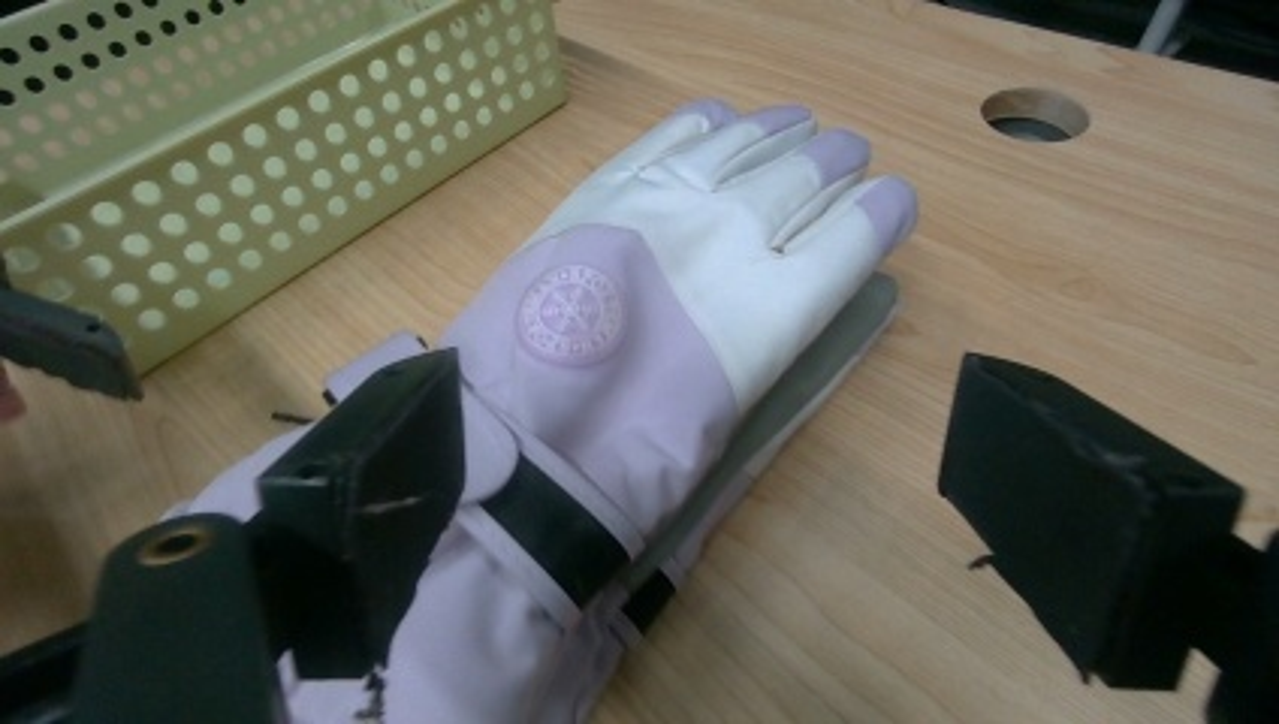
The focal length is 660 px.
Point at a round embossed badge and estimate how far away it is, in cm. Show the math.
Pixel: (571, 309)
Edges: (520, 315), (622, 315)
Size in the image = 622 - 520 = 102 px
Physical size ≈ 2.7 cm
Depth = focal length · physical size / size in the image = 660 · 2.7 / 102 = 17.5 cm
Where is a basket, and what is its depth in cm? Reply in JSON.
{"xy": [227, 128], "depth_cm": 25.2}
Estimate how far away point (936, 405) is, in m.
0.23
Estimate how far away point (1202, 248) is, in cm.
26.5
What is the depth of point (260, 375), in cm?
27.4
